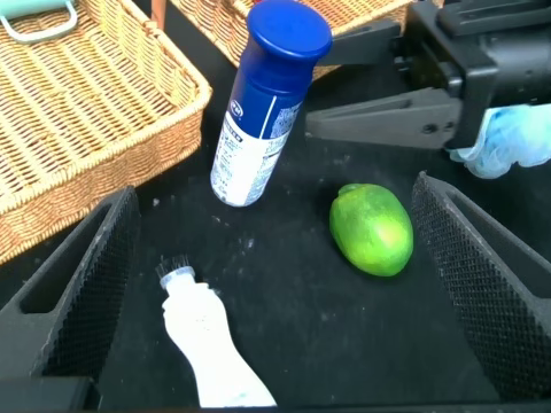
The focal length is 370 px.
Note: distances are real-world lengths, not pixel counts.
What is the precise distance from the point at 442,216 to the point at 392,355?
24.2cm

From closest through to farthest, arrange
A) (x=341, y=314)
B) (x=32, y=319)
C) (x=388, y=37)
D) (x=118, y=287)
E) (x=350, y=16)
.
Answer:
(x=32, y=319) < (x=118, y=287) < (x=388, y=37) < (x=341, y=314) < (x=350, y=16)

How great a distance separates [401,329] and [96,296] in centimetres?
29.4

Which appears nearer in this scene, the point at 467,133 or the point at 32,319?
the point at 32,319

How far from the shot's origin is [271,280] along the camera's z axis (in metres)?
0.315

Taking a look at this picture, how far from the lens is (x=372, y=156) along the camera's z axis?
0.412 metres

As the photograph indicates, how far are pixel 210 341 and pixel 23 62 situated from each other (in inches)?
12.52

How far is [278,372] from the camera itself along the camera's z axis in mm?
281

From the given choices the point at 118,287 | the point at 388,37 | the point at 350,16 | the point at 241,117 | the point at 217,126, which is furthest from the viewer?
the point at 350,16

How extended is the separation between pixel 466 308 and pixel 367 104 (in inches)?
5.13

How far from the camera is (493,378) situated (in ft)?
0.292

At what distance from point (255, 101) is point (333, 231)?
0.141 m

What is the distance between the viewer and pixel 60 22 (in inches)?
14.51

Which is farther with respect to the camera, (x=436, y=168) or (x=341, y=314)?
(x=436, y=168)

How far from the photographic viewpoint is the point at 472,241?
0.094 metres

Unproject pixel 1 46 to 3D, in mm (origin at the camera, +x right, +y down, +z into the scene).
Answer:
(-268, -157, 338)

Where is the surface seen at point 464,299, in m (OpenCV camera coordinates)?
(0.048, 0.024, 0.099)

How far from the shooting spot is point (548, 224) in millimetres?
433

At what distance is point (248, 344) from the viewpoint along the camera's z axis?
285 mm

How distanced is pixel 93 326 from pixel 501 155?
1.369ft

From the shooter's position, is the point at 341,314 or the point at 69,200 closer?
the point at 69,200

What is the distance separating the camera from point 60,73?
0.344 meters

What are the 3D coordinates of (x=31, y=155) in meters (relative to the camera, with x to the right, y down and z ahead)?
(-0.208, -0.044, 0.298)
